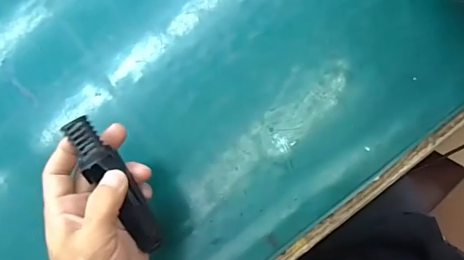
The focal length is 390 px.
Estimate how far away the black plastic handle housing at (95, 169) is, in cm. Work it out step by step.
Endpoints: (67, 123), (160, 243)
Physical span ≈ 12.3 cm
Span in the image = √((160 − 67)² + (243 − 123)²) = 152 px
Distance = focal length × physical span ÷ span in the image = 390 × 12.3 ÷ 152 = 31.6 cm
